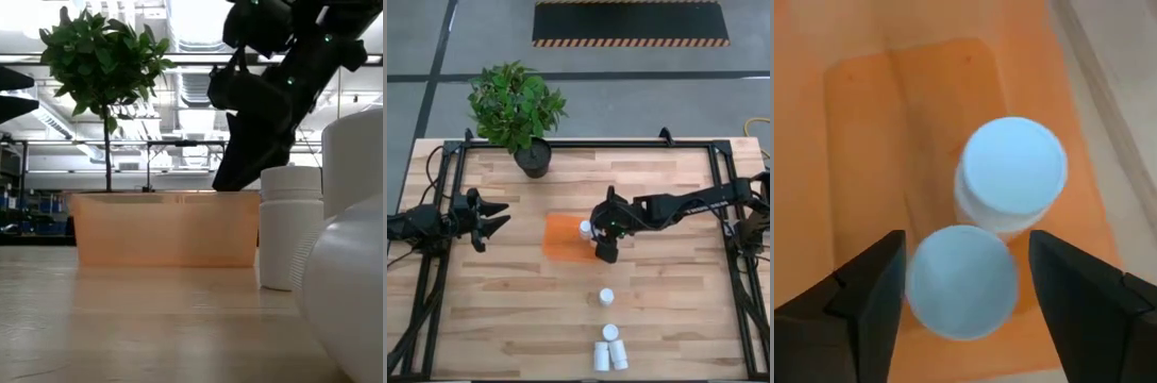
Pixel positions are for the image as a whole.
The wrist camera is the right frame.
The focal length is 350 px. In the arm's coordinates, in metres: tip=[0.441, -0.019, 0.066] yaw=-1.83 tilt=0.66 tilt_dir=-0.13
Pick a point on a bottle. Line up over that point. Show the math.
Bottle: at (963, 281)
Where the gripper would land: (975, 250)
Error right in the picture ~ -0.004 m
Error up in the picture ~ -0.010 m
Picture right, in the arm's axes = (cos(yaw), sin(yaw)) = (cos(-1.83), sin(-1.83)) = (-0.256, -0.967)
Picture up, in the arm's axes = (-sin(yaw), cos(yaw)) = (0.967, -0.256)
Move = error right * picture right + error up * picture up = -0.004 * (-0.256, -0.967) + (-0.010) * (0.967, -0.256) = (-0.009, 0.006) m
Goal = tip + move = (0.441, -0.019) + (-0.009, 0.006) = (0.432, -0.013) m
Length of the move = sqrt((-0.009)**2 + 0.006**2) = 0.011 m
Lined up to begin with (within 0.02 m)? 0.011 < 0.02, so yes
